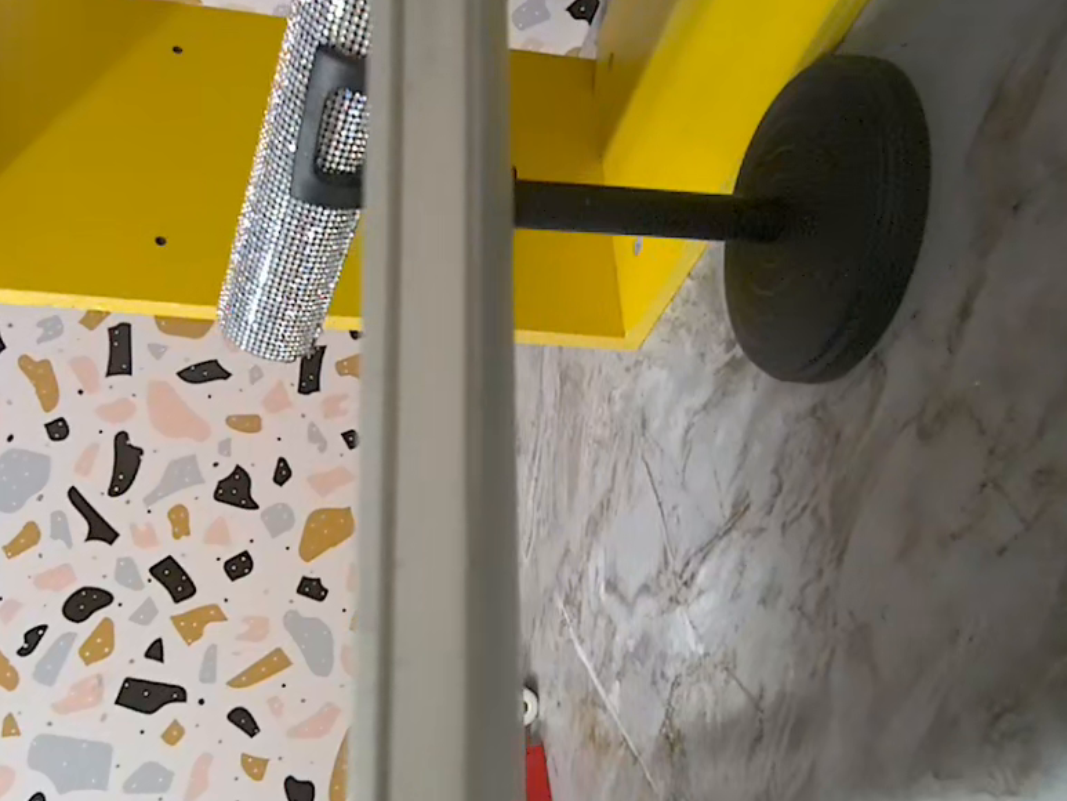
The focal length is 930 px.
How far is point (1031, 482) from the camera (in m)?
0.26
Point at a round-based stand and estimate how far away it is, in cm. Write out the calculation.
Position in the image: (820, 261)
Edges: (741, 204), (922, 235)
Size in the image = √((922 - 741)² + (235 - 204)²) = 184 px
Physical size ≈ 6.8 cm
Distance from the camera = focal length × physical size / size in the image = 930 × 6.8 / 184 = 34.4 cm
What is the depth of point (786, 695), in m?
0.38
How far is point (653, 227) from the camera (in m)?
0.34
